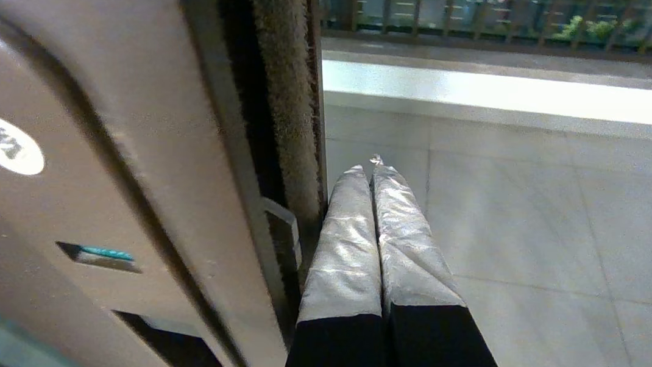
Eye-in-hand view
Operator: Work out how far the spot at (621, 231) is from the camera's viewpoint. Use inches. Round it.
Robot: 54 inches, roughly.
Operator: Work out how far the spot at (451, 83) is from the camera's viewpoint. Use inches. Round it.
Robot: 71 inches, roughly.
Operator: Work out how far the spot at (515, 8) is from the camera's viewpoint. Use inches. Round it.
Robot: 67 inches, roughly.
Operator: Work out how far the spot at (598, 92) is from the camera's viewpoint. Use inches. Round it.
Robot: 66 inches, roughly.
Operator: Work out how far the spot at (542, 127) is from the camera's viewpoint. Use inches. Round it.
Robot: 69 inches, roughly.
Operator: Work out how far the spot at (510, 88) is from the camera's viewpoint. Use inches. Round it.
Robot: 70 inches, roughly.
